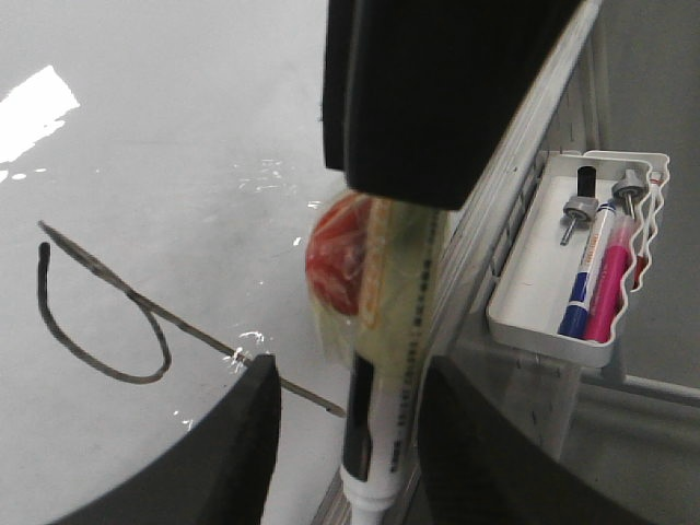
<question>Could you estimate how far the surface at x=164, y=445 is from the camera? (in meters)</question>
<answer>roughly 0.173 m</answer>
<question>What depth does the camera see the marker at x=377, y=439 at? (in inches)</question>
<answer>roughly 4.6 in</answer>
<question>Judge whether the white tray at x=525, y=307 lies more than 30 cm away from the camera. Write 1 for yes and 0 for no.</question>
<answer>1</answer>
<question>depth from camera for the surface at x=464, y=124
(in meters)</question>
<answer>roughly 0.083 m</answer>
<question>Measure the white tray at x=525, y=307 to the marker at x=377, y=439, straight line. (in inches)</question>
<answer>roughly 13.1 in</answer>
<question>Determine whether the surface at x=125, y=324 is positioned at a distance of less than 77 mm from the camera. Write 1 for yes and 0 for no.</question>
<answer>0</answer>
